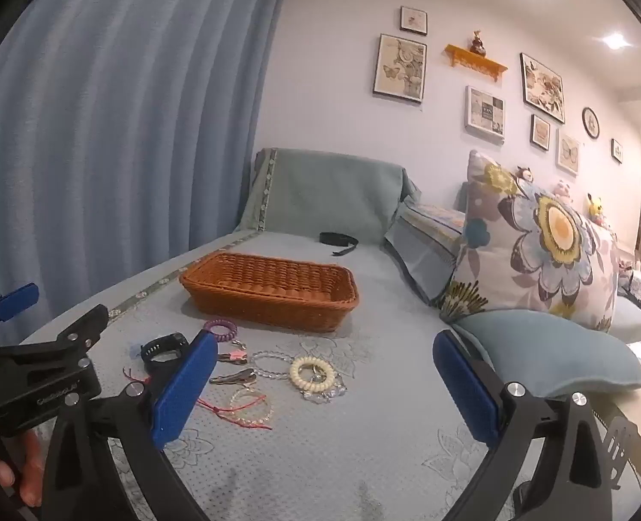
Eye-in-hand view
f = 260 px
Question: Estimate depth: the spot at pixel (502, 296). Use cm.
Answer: 44.4 cm

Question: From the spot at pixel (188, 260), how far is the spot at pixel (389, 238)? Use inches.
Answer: 34.6 in

